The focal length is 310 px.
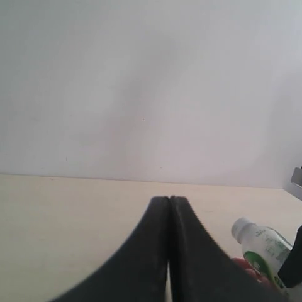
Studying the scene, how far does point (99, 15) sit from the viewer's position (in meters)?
0.612

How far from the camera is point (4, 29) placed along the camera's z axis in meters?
0.571

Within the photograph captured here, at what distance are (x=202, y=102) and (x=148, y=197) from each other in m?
0.271

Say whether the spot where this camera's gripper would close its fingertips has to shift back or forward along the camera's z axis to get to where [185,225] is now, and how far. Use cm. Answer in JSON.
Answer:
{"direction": "back", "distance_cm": 2.7}

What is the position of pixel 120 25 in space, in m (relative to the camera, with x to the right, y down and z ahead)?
(-0.064, -0.258, 0.632)

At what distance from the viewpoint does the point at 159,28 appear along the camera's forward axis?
26.04 inches

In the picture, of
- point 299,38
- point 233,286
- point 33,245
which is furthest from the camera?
point 299,38

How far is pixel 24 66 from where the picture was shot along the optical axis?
60.7cm

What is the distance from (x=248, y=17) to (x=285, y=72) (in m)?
0.196

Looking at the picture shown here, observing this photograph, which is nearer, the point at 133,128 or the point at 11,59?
the point at 11,59

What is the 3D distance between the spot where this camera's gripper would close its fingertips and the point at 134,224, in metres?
0.502

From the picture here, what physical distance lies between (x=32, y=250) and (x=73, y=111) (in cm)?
30.3

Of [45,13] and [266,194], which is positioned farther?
[266,194]

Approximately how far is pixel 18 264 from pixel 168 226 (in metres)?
0.413

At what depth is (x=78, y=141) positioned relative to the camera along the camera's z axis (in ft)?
2.304

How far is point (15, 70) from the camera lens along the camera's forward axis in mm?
605

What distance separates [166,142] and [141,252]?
0.708m

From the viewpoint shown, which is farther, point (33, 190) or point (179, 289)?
point (33, 190)

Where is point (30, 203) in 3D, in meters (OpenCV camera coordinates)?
(-0.218, 0.095, 0.588)

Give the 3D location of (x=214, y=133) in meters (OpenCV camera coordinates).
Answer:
(0.172, -0.048, 0.823)

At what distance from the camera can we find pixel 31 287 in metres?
0.412

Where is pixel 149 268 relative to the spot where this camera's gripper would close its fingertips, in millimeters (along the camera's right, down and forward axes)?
(-9, 0, -49)

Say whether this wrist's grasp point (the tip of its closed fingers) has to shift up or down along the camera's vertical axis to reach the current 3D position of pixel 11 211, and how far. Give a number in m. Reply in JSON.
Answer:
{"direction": "down", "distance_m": 0.076}

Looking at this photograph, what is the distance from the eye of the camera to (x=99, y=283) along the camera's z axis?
2.59 inches

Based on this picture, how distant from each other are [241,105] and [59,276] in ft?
1.965

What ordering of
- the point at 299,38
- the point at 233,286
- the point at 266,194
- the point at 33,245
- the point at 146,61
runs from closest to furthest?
the point at 233,286 < the point at 33,245 < the point at 146,61 < the point at 299,38 < the point at 266,194

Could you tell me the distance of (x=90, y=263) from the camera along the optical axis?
1.571 ft
